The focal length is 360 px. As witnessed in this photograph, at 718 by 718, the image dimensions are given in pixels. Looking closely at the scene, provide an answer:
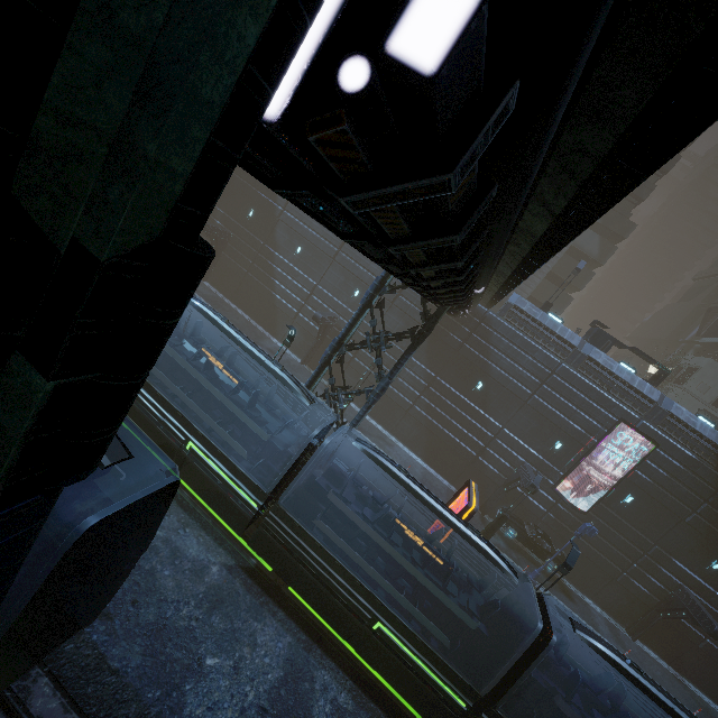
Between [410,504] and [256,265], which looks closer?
[410,504]

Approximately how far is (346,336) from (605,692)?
1468 cm

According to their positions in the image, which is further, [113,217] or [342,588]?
[342,588]

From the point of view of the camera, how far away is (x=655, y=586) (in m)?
24.0

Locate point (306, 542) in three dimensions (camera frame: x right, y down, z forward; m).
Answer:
(-1.65, 5.80, 11.35)

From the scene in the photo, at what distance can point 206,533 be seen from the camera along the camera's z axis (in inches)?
510

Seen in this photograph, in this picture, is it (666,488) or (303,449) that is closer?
(303,449)

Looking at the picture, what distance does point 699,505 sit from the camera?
75.3ft

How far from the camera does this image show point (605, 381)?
24234 mm

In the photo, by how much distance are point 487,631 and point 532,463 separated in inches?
675

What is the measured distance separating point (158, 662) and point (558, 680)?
11.6 metres

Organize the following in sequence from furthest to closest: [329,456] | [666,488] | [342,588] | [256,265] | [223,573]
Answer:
[256,265]
[666,488]
[329,456]
[223,573]
[342,588]

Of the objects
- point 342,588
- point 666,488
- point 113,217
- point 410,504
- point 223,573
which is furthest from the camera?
point 666,488

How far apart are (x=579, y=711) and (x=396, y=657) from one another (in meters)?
5.28

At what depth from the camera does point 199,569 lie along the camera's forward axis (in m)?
11.7

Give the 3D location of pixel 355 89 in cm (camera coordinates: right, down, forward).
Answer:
(-2, -111, 147)

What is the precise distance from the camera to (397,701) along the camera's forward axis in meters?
11.8

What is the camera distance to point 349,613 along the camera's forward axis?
1113cm

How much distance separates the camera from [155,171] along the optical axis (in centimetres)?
110

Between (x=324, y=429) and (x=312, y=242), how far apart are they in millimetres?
20645

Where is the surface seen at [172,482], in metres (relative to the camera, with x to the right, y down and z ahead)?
(-3.48, 2.31, 6.68)

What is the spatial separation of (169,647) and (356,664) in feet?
20.1

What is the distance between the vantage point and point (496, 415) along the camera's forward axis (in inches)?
1031
